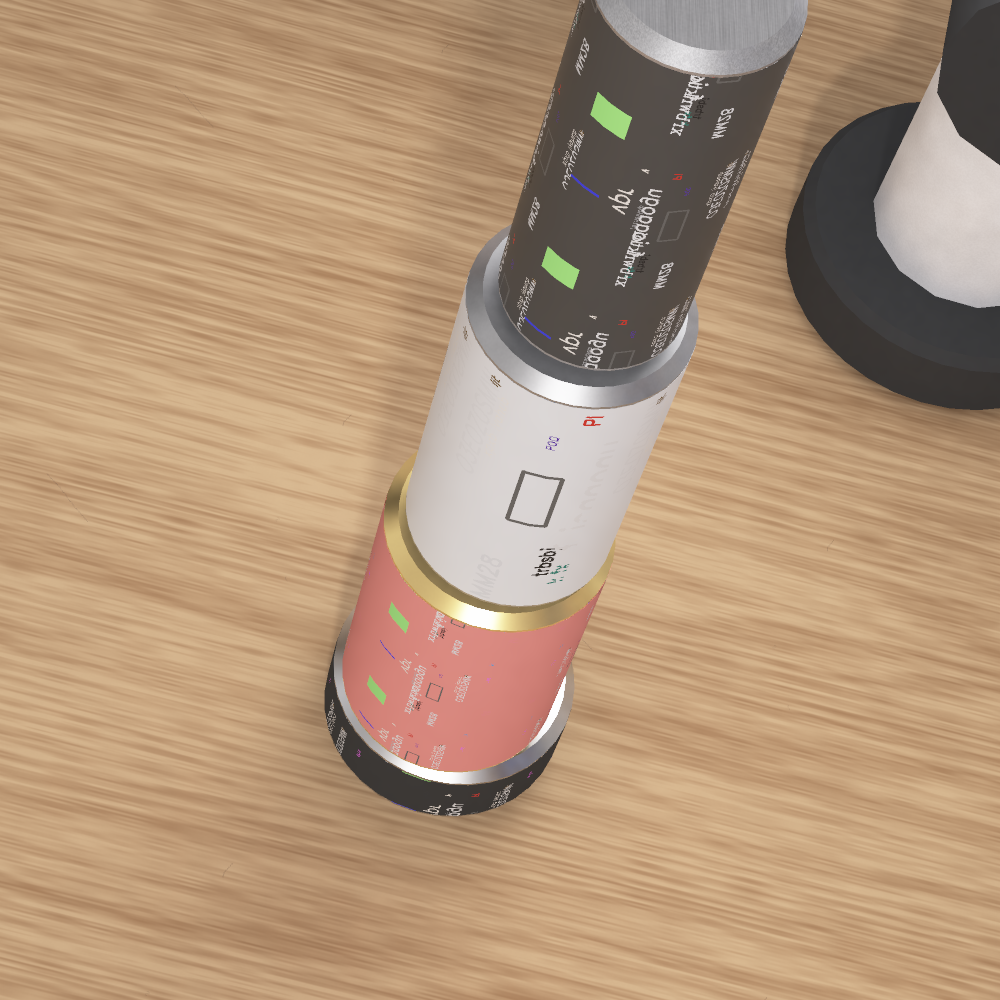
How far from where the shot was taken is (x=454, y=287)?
1.104m

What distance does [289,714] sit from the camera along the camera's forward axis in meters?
0.996

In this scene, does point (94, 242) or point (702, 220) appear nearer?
point (702, 220)

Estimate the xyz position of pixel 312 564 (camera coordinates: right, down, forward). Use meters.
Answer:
(-0.068, 0.024, 1.029)

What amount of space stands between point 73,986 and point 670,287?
1.136ft

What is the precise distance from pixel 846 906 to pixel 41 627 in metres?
0.301

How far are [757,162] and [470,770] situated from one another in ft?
1.094

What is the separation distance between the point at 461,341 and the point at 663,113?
0.438ft

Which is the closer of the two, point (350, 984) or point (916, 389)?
point (350, 984)

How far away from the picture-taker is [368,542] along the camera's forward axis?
3.406 ft

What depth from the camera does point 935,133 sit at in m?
1.049

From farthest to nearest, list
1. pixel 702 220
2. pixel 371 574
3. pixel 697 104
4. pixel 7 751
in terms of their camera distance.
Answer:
pixel 7 751 > pixel 371 574 > pixel 702 220 > pixel 697 104

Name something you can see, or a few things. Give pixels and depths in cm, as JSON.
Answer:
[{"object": "can", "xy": [639, 170], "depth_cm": 68.9}]

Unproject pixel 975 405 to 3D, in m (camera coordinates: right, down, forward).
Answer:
(0.187, -0.037, 1.110)

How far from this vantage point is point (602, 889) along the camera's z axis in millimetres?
983

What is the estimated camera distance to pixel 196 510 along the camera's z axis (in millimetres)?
1032

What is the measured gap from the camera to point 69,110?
111.5 cm

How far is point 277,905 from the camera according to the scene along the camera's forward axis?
0.959 m
